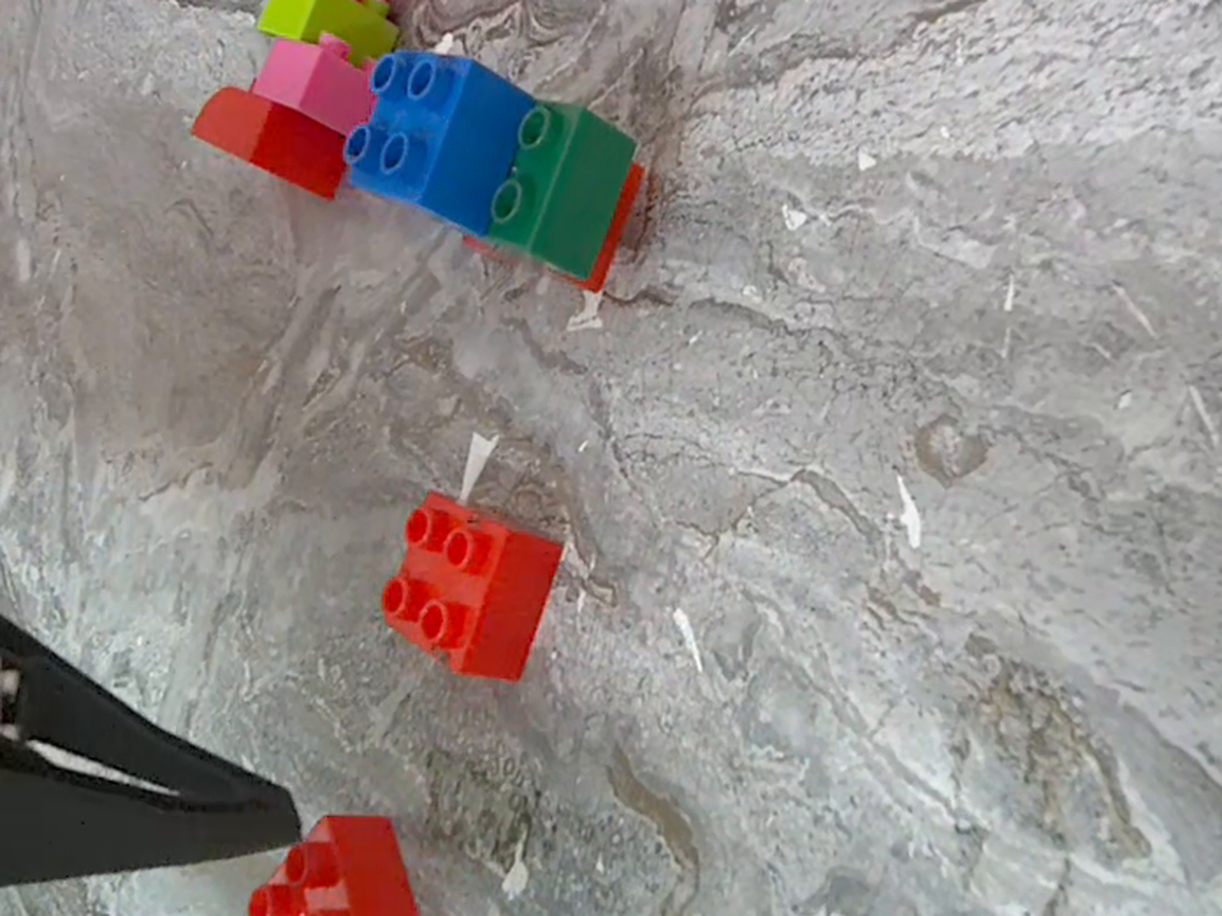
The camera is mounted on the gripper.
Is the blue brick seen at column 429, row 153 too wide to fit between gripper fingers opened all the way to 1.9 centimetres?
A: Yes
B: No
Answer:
A
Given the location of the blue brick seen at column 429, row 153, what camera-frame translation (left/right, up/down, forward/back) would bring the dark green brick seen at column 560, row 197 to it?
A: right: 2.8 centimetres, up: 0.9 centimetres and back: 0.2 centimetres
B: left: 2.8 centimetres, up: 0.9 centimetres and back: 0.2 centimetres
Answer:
B
